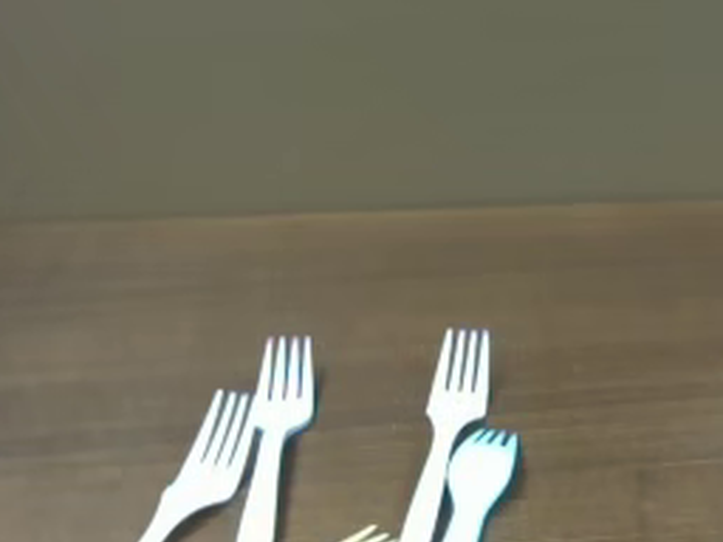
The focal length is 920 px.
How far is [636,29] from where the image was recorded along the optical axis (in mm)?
559

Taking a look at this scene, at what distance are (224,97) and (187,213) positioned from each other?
87 mm

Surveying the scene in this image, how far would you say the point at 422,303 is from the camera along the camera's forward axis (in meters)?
0.510

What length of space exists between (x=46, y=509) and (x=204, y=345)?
128 millimetres

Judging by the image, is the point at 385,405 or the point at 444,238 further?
the point at 444,238

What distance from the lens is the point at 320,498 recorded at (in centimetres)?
37.4

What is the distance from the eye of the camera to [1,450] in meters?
0.428

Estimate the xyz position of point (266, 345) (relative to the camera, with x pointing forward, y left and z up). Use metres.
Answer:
(0.485, 0.047, -0.039)

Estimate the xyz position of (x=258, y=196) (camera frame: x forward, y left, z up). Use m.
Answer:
(0.633, 0.067, 0.049)

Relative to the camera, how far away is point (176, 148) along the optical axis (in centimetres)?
62.1

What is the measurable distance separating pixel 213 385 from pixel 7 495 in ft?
0.336

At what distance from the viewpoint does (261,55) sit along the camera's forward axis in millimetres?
587

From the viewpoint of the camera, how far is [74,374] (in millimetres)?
478

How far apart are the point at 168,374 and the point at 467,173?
248 millimetres

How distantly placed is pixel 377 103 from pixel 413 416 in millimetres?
249

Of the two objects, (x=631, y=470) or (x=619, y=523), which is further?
(x=631, y=470)

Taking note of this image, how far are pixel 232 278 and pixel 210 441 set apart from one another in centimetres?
15.8

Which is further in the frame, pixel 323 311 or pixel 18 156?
pixel 18 156

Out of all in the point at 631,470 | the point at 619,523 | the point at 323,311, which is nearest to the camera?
the point at 619,523

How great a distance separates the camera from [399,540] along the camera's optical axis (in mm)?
344

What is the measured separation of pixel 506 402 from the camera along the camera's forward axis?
1.379 ft

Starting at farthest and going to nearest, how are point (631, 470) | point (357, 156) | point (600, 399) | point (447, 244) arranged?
point (357, 156) → point (447, 244) → point (600, 399) → point (631, 470)

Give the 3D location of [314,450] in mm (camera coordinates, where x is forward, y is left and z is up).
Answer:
(403, 19, -78)
